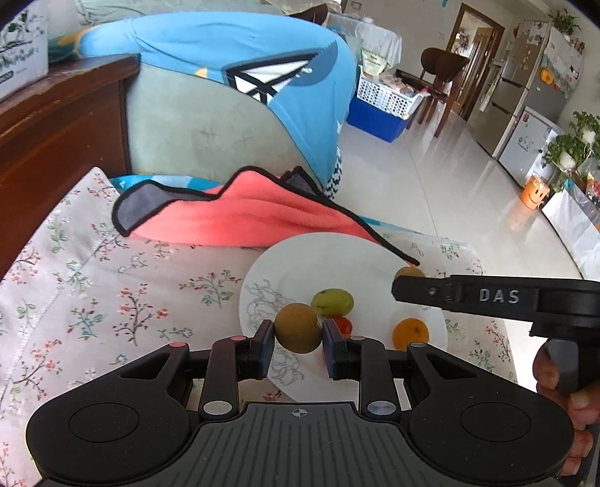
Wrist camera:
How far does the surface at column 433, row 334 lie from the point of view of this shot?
Around 25.1 centimetres.

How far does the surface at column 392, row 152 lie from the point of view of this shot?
Around 149.7 centimetres.

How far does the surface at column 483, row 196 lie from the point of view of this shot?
Around 148.1 centimetres.

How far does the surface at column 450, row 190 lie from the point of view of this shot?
Around 135.6 centimetres.

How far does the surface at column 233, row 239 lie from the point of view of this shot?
Around 29.2 centimetres.

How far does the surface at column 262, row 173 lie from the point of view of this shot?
Around 30.8 centimetres.

